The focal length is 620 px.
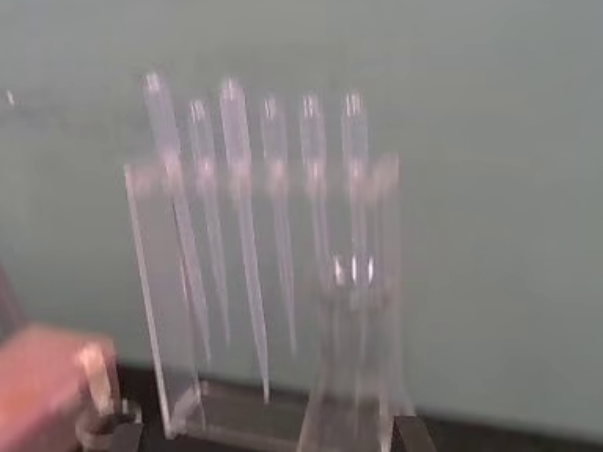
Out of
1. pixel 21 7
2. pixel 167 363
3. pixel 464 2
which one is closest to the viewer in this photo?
pixel 167 363

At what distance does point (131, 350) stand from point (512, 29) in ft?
2.08

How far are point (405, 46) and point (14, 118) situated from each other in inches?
20.65

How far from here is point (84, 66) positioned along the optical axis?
2.419 ft

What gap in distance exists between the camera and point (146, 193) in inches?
14.68

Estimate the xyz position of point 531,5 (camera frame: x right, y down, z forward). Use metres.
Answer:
(0.200, -0.193, 0.563)

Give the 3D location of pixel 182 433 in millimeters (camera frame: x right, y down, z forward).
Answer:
(-82, 143, 418)

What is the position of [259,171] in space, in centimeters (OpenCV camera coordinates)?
(-2.5, -3.2, 36.3)

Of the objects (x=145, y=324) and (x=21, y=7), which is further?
(x=145, y=324)

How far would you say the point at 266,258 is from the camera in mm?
676

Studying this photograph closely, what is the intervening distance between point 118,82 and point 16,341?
0.39m

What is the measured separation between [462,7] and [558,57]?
0.311 feet

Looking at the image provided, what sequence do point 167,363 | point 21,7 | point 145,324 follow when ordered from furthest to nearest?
point 145,324
point 21,7
point 167,363

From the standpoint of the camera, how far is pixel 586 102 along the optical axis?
575 millimetres

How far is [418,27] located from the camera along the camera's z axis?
0.60 m

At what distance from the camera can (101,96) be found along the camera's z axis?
74.3 centimetres

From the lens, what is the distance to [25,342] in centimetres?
44.2

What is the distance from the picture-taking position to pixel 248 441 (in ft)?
1.33

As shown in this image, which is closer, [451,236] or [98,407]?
[98,407]

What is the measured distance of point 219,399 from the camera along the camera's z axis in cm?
44.6

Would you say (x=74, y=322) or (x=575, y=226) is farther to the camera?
(x=74, y=322)

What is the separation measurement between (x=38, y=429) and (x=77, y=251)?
497mm

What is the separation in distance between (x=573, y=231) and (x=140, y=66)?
0.49 metres
